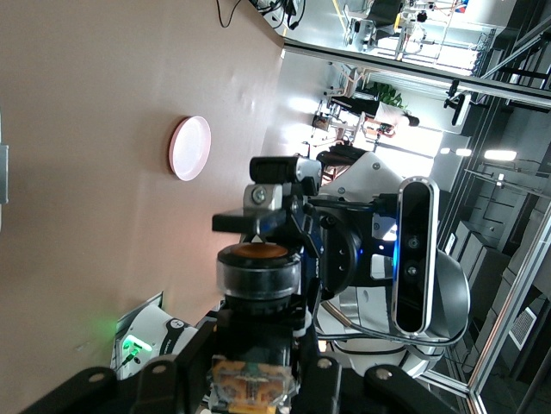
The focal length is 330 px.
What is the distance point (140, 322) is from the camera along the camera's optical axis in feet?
3.245

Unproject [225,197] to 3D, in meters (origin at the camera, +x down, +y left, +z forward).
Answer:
(-0.055, 0.215, 1.353)

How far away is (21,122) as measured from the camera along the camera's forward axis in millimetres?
517

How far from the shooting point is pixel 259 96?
1.383 metres

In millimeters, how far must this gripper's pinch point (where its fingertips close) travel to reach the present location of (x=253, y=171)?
83

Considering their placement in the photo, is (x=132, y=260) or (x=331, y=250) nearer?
(x=331, y=250)

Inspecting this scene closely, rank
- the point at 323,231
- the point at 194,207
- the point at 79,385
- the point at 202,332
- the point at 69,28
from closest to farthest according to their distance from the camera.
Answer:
the point at 79,385
the point at 202,332
the point at 323,231
the point at 69,28
the point at 194,207

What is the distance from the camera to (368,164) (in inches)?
10.76

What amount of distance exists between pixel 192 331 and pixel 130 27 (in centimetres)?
81.0

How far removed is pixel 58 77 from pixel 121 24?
7.01 inches

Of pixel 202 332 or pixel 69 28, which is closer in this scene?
pixel 202 332

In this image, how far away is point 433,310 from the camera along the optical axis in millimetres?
314

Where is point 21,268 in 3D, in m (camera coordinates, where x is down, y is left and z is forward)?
(0.103, 0.455, 0.587)

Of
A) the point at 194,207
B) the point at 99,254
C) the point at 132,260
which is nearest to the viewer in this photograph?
the point at 99,254

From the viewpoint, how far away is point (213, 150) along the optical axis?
3.748 feet

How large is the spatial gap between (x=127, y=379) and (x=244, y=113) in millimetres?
1251

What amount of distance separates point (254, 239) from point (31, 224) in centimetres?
59.6

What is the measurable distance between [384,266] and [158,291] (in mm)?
964

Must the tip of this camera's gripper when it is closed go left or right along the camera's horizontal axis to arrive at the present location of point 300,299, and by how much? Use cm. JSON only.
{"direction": "right", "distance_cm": 2.0}

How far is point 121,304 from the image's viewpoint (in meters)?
0.898

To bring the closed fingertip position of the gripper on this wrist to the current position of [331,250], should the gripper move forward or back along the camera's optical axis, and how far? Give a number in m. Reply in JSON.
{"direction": "forward", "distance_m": 0.082}

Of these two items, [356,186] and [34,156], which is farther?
[34,156]

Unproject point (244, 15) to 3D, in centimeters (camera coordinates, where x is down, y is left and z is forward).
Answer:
(-63.1, 11.0, 107.0)

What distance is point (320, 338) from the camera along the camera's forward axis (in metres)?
0.291

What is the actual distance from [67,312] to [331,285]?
0.705m

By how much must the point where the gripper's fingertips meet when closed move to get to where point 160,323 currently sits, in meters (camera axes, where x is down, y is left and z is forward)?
(0.277, 0.343, 0.834)

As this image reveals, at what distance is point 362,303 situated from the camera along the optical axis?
276 mm
